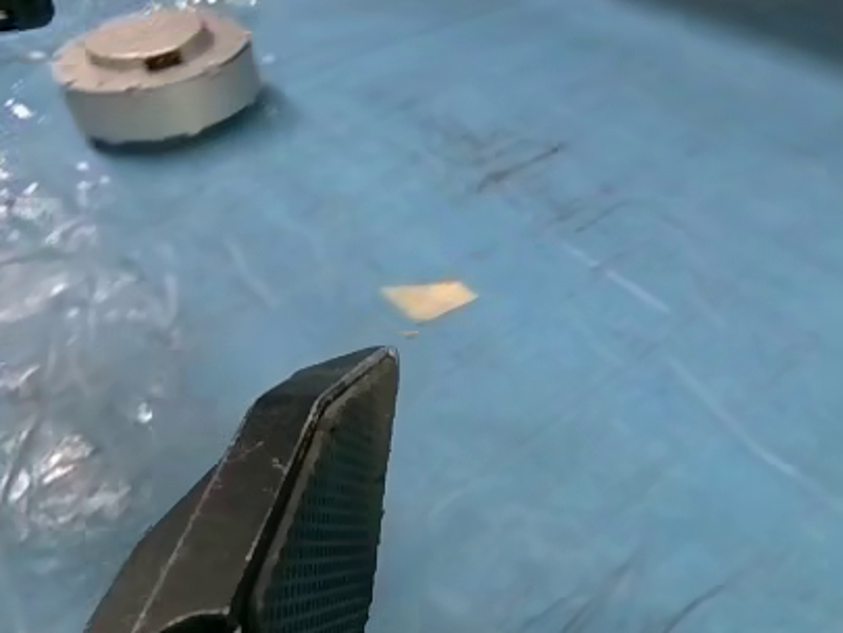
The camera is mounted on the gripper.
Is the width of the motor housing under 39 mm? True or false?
False.

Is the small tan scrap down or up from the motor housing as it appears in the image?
down

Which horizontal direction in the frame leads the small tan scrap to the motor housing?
left

